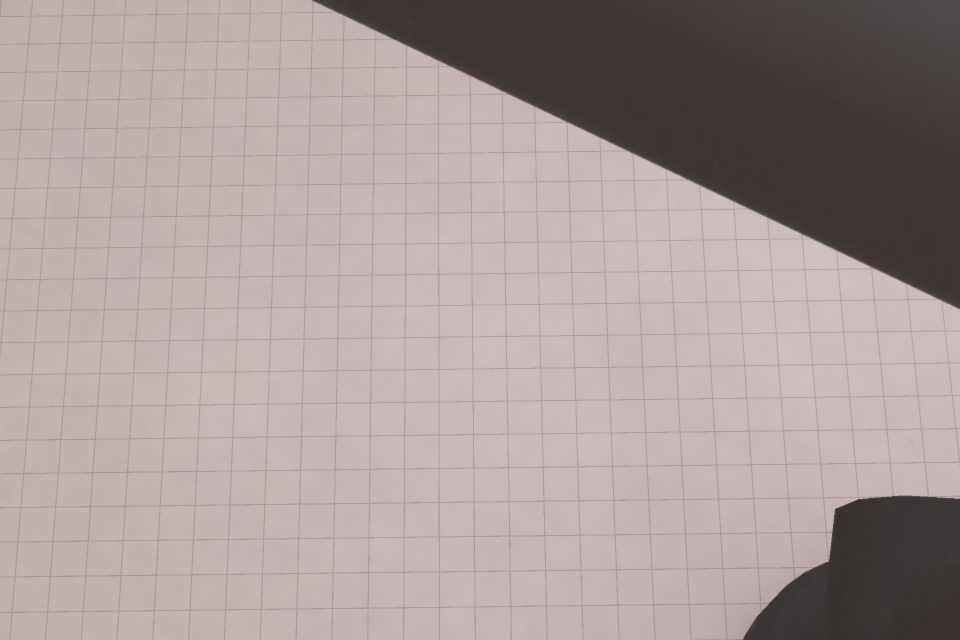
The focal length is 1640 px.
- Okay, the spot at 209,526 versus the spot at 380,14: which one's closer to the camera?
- The spot at 380,14
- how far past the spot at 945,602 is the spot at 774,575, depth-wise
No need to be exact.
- 7 in
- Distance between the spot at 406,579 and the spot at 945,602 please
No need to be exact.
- 8 in
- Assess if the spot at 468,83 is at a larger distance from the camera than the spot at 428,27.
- Yes
